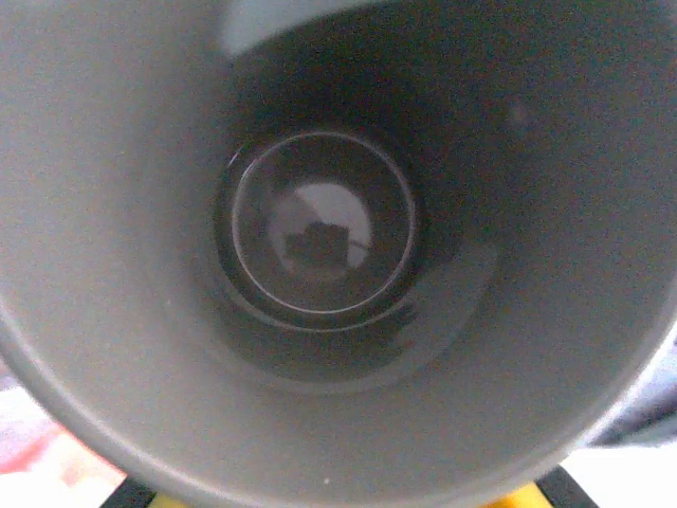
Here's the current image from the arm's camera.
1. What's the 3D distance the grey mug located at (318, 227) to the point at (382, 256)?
~2.4 centimeters
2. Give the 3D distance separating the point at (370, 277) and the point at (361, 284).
~0.4 centimeters
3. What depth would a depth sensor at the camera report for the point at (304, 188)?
~13.8 centimeters
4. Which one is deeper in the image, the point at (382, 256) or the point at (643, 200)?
The point at (382, 256)
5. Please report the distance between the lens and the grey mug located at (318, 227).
~14.0 centimeters
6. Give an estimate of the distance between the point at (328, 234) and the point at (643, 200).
~9.5 centimeters
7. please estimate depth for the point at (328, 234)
~14.1 centimeters
